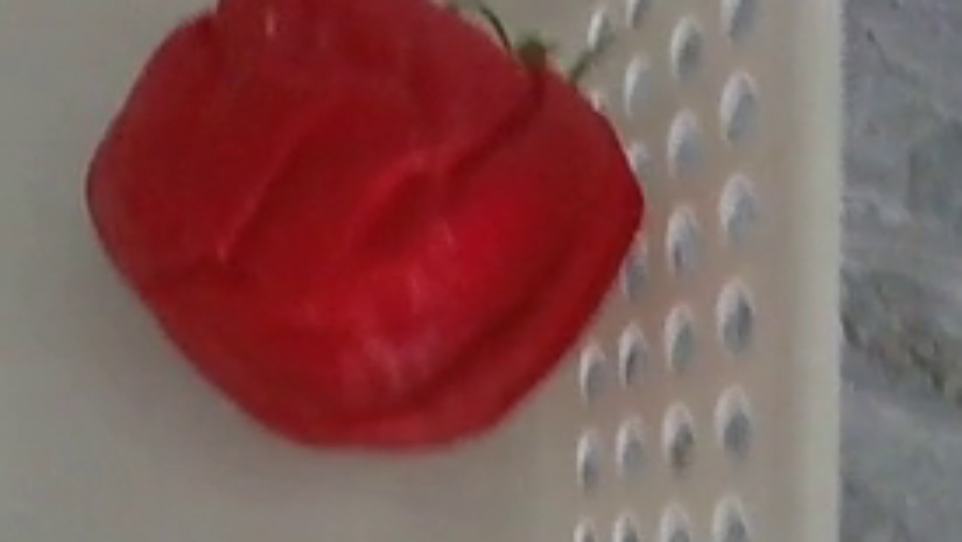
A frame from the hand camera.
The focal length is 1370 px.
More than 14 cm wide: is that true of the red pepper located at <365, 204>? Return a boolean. false
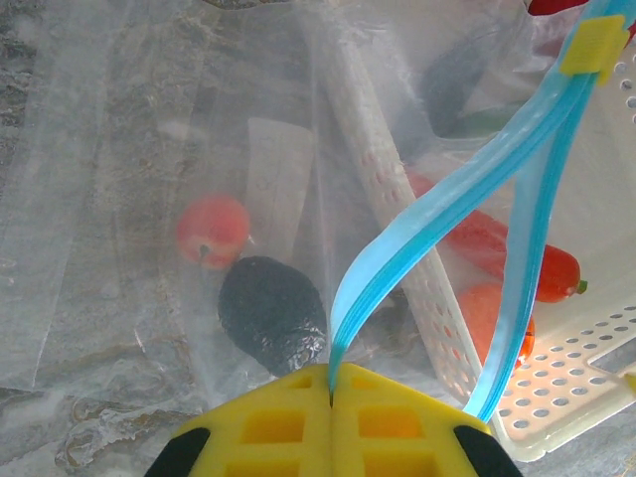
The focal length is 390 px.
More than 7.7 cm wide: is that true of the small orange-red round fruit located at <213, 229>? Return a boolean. false
